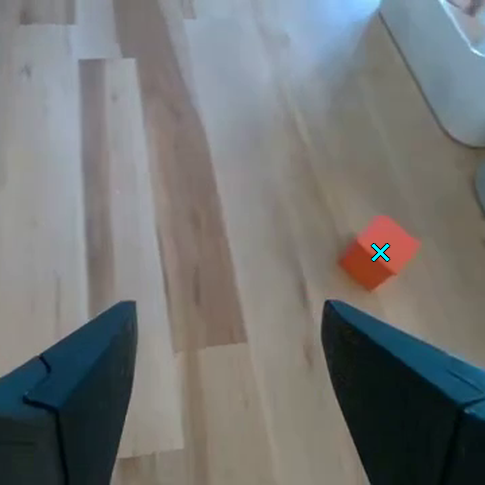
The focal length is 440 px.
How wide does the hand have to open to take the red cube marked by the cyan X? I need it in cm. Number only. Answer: 4.2
